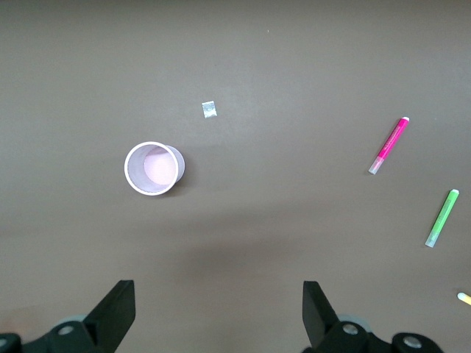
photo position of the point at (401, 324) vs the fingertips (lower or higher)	lower
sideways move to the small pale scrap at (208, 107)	4.7 cm to the left
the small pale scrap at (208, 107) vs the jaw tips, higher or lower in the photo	higher
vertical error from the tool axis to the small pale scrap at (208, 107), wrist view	16.8 cm up
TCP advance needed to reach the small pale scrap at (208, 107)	40.1 cm
